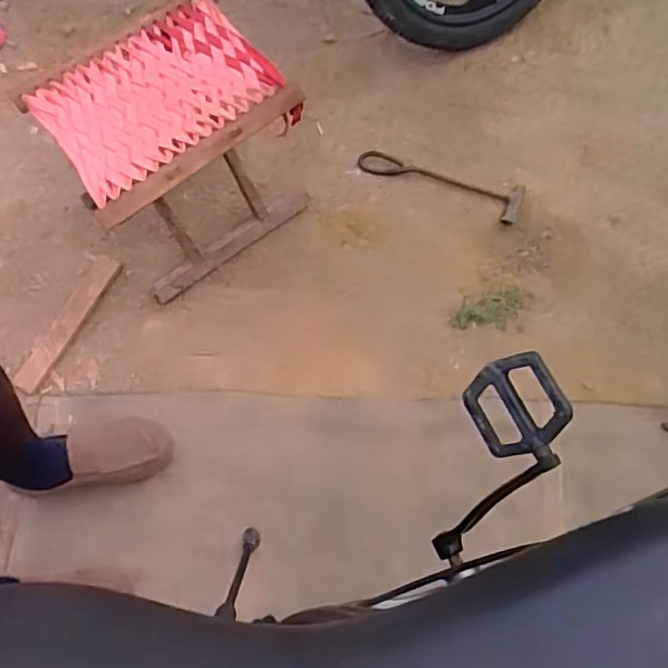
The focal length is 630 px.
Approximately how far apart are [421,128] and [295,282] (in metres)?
0.368

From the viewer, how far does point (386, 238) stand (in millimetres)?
1095

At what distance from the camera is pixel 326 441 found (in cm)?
98.2

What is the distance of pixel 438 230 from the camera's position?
1.105 metres

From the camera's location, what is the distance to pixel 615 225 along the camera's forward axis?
1.113m

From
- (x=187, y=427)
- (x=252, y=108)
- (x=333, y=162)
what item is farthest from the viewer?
(x=333, y=162)

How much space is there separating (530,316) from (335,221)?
1.206 ft

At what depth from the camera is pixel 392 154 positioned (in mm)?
1123

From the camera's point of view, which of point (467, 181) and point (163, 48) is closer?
point (163, 48)

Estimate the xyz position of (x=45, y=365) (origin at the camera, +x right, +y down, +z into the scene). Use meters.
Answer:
(-0.461, 0.051, 1.011)

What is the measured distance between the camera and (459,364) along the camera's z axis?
40.08 inches

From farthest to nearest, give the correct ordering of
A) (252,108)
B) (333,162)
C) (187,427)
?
1. (333,162)
2. (187,427)
3. (252,108)

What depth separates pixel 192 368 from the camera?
102.0 cm

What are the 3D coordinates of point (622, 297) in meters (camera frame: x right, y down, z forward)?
(0.464, -0.058, 1.020)

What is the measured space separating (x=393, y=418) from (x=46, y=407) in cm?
54.7

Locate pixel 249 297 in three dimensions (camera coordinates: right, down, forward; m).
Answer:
(-0.140, -0.061, 1.057)

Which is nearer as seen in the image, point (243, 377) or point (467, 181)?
point (243, 377)

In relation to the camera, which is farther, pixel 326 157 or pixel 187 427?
pixel 326 157

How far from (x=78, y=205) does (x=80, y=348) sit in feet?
0.841

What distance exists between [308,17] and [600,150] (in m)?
0.596

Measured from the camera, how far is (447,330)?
1041 millimetres

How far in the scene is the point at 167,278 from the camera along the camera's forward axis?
1044mm

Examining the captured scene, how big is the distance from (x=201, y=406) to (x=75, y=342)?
0.775ft
